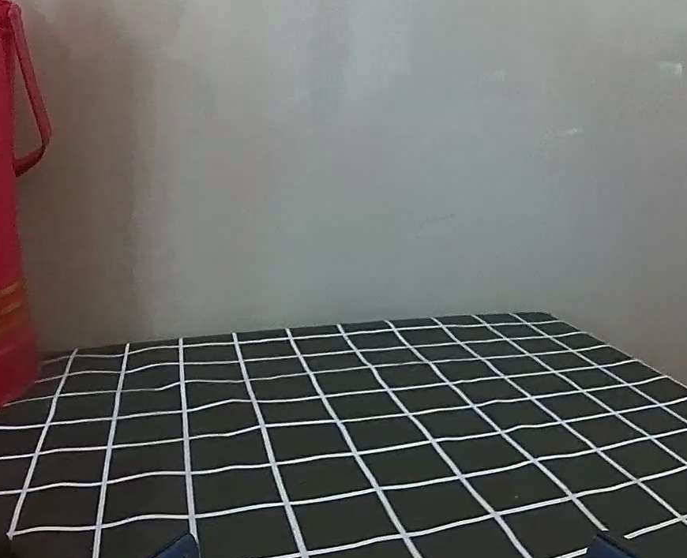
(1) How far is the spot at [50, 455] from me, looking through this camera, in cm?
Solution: 30.2 centimetres or so.
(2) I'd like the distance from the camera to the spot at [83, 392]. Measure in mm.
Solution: I'd say 387 millimetres.
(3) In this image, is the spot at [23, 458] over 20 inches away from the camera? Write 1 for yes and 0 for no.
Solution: 0
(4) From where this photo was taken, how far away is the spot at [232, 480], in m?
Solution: The depth is 0.288 metres.
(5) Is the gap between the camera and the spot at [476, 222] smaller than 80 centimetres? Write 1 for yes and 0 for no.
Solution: 1
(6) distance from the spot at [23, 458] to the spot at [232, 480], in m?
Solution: Around 0.133 metres.
